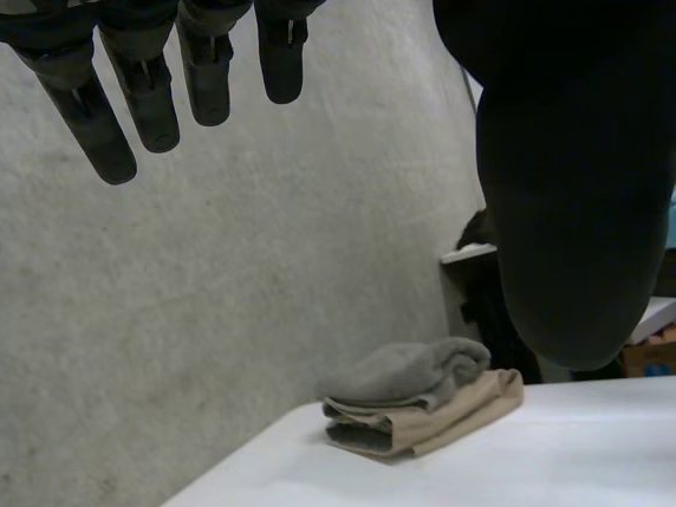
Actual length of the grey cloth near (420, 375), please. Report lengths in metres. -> 0.251 m
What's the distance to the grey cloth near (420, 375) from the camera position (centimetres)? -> 61.6 cm
